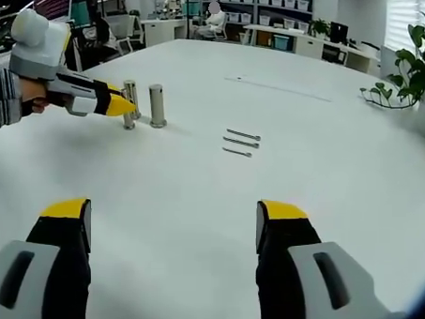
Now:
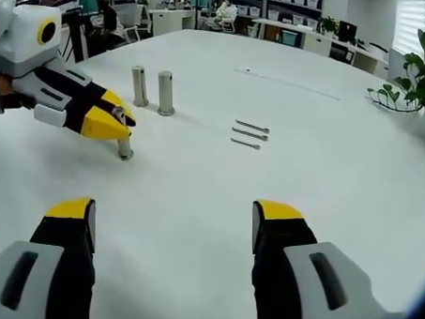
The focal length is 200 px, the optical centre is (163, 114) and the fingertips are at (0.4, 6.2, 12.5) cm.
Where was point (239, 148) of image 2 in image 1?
[231, 157]
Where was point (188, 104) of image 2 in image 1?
[179, 115]
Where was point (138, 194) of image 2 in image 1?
[133, 203]
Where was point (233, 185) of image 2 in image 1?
[225, 192]
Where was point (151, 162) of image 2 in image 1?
[145, 173]
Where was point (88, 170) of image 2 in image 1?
[85, 180]
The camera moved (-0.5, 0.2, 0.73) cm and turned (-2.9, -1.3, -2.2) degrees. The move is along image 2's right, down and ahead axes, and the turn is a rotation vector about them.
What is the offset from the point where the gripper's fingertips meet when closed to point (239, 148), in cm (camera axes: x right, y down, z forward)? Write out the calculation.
In image 1: (231, 157)
Lens distortion: small
With the camera's turn undone = (231, 157) rotated by (2.9, 1.3, 2.2) degrees = (234, 149)
Disparity in x = 234 - 239 = -5 px, too small to triangulate
Depth ≈ 23.0 cm
Right of the camera ≈ 9.4 cm
Down from the camera ≈ 4.2 cm
From the fingertips = (right, down, depth) - fingertips = (9.4, 4.2, 23.0) - (0.4, 6.2, 12.5) = (9.0, -2.0, 10.5) cm
Between the fingers? no
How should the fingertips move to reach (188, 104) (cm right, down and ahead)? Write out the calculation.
In image 1: (179, 115)
Lens distortion: small
With the camera's turn undone = (179, 115) rotated by (2.9, 1.3, 2.2) degrees = (184, 106)
Disparity in x = 184 - 188 = -4 px, too small to triangulate
Depth ≈ 32.7 cm
Right of the camera = (x - centre x) * depth / focal length = (188 - 163) * 32.7 / 200 = 4.1 cm
Down from the camera = (y - centre y) * depth / focal length = (104 - 114) * 32.7 / 200 = -1.6 cm
From the fingertips = (right, down, depth) - fingertips = (4.1, -1.6, 32.7) - (0.4, 6.2, 12.5) = (3.7, -7.8, 20.2) cm
Between the fingers? no
